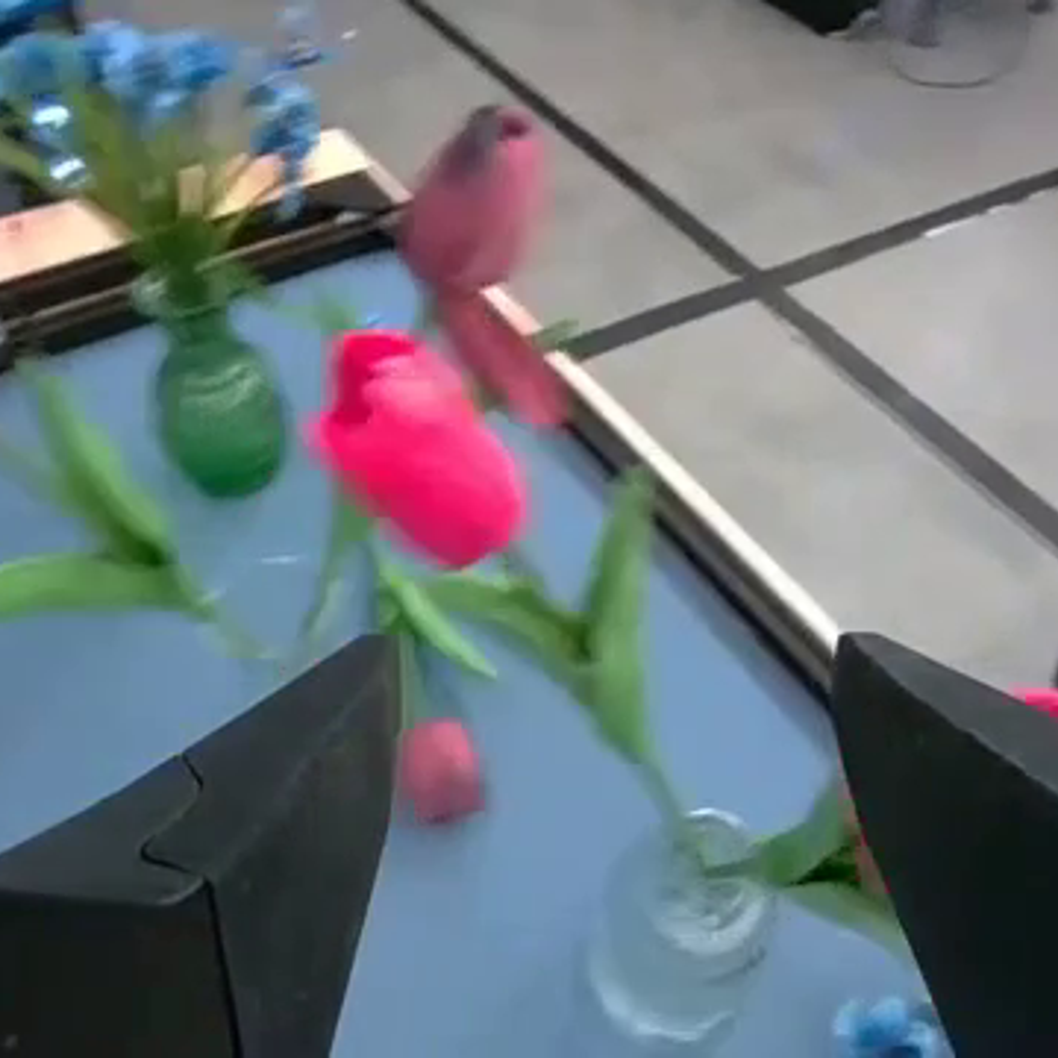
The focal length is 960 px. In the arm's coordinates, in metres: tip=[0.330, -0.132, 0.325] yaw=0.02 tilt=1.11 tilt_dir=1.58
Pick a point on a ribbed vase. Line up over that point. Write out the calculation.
Ribbed vase: pixel (680, 927)
Where the gripper would land: below the image
Offset right in the image ≈ 0.036 m
Offset up in the image ≈ 0.056 m
Image right, in the arm's axes = (cos(yaw), sin(yaw)) = (cos(0.02), sin(0.02)) = (1.000, 0.020)
Image up, in the arm's axes = (-sin(yaw), cos(yaw)) = (-0.020, 1.000)
Move = offset right * image right + offset up * image up = 0.036 * (1.000, 0.020) + 0.056 * (-0.020, 1.000) = (0.035, 0.057) m
Target = tip + move = (0.330, -0.132) + (0.035, 0.057) = (0.365, -0.075) m
Distance to move = sqrt(0.035^2 + 0.057^2) = 0.067 m
Lined up already (within 0.02 m)? 0.067 >= 0.02, so no
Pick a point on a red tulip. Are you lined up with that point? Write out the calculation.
Red tulip: pixel (415, 456)
Where the gripper would land: below the image
Offset right in the image ≈ -0.032 m
Offset up in the image ≈ 0.055 m
Image right, in the arm's axes = (cos(yaw), sin(yaw)) = (cos(0.02), sin(0.02)) = (1.000, 0.020)
Image up, in the arm's axes = (-sin(yaw), cos(yaw)) = (-0.020, 1.000)
Move = offset right * image right + offset up * image up = -0.032 * (1.000, 0.020) + 0.055 * (-0.020, 1.000) = (-0.033, 0.054) m
Target = tip + move = (0.330, -0.132) + (-0.033, 0.054) = (0.297, -0.078) m
Distance to move = sqrt((-0.033)^2 + 0.054^2) = 0.063 m
Lined up (within 0.02 m)? 0.063 >= 0.02, so no
